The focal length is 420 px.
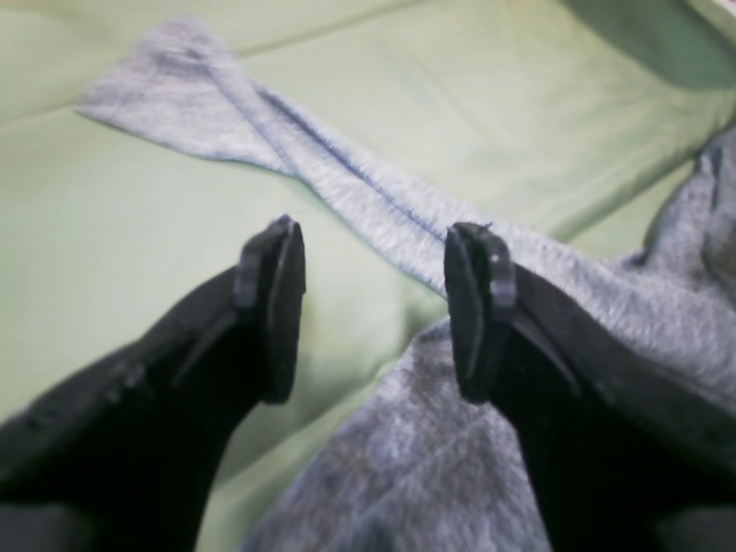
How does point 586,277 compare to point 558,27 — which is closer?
point 586,277

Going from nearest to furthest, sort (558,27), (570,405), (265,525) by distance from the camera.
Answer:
(570,405) → (265,525) → (558,27)

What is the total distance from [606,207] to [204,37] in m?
0.285

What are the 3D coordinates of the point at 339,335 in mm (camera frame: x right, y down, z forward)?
(-13, 27, 190)

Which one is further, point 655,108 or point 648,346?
point 655,108

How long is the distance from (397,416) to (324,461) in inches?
1.30

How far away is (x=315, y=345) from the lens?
187 mm

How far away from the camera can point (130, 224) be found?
0.697ft

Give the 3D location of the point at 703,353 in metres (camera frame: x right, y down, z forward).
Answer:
(0.143, 0.033, 0.171)

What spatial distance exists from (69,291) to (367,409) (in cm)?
14.5

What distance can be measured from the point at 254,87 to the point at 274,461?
0.728ft

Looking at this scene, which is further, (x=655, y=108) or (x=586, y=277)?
(x=655, y=108)

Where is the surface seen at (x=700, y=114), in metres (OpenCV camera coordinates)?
(0.242, -0.118, 0.295)

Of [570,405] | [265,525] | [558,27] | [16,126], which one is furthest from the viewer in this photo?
[558,27]

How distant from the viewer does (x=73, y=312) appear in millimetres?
187

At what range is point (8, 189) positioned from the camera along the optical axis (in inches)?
8.57

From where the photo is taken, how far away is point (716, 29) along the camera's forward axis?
0.352 metres

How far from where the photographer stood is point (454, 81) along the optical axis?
288mm

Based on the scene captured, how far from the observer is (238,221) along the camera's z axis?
0.219 meters

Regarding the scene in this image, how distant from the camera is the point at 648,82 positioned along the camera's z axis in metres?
0.308

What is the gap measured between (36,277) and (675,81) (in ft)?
1.422

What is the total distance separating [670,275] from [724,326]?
0.151 feet

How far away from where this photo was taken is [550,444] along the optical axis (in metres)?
0.072
